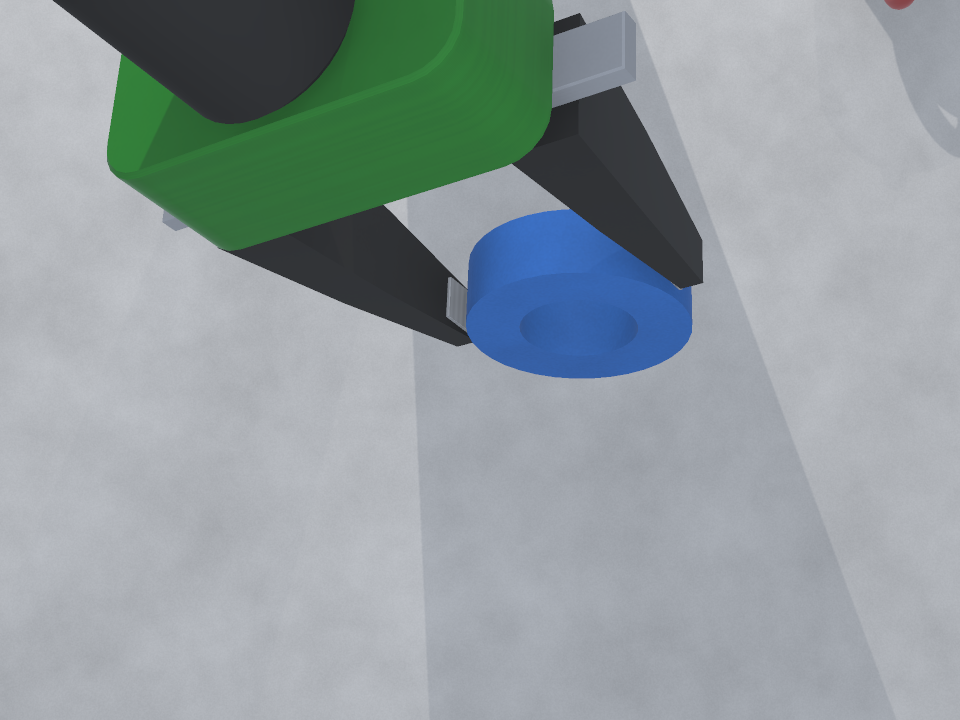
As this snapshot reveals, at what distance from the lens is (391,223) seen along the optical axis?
18.44 inches

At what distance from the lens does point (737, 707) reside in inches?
31.57

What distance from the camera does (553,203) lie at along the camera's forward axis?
0.830m

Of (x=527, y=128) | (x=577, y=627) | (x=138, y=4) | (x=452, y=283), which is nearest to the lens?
(x=138, y=4)

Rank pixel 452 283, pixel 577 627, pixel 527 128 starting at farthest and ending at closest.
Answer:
pixel 577 627
pixel 452 283
pixel 527 128

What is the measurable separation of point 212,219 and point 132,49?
6.1cm

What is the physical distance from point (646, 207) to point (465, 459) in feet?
1.331

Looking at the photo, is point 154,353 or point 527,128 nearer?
point 527,128

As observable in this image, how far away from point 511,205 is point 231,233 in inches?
16.85

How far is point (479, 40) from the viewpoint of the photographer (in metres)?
0.359

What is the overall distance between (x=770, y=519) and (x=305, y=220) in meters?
0.455

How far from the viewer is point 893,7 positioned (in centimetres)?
79.4

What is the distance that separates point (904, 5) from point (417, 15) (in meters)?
0.476

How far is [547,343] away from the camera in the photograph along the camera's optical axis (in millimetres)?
492

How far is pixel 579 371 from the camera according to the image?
50.1 cm

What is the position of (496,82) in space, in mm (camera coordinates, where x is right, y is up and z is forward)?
(3, 57, 365)

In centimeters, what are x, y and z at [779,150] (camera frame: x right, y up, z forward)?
(14.1, 9.8, 83.3)

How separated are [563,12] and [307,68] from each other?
0.496 m

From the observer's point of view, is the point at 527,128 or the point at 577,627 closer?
the point at 527,128

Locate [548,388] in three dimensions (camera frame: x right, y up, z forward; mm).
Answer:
(32, -13, 820)

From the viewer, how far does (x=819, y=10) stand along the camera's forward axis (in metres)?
0.841

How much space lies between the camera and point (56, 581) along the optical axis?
31.88 inches
